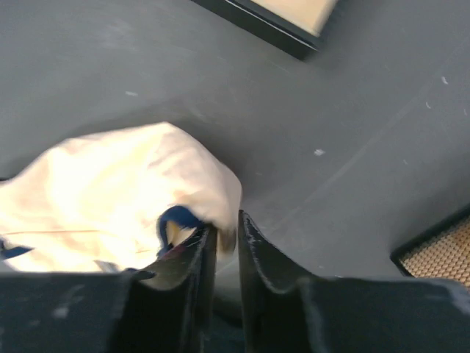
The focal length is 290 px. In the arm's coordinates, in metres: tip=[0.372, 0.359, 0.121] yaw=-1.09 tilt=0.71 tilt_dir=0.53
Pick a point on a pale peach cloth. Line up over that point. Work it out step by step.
Pale peach cloth: at (89, 201)
Where the gripper would land: (233, 184)
Offset right in the picture ≈ -0.112 m
Offset up in the picture ≈ -0.011 m
Picture right, in the arm's axes = (cos(yaw), sin(yaw)) = (cos(-1.09), sin(-1.09)) = (0.462, -0.887)
Picture up, in the arm's axes = (-sin(yaw), cos(yaw)) = (0.887, 0.462)
Move = offset right × picture right + offset up × picture up = -0.112 × (0.462, -0.887) + (-0.011) × (0.887, 0.462) = (-0.062, 0.094) m
New position = tip + move = (0.372, 0.359) + (-0.062, 0.094) = (0.310, 0.453) m
Distance to move = √((-0.062)² + 0.094²) = 0.113 m
Lined up before moving (within 0.02 m)? 0.113 ≥ 0.02, so no
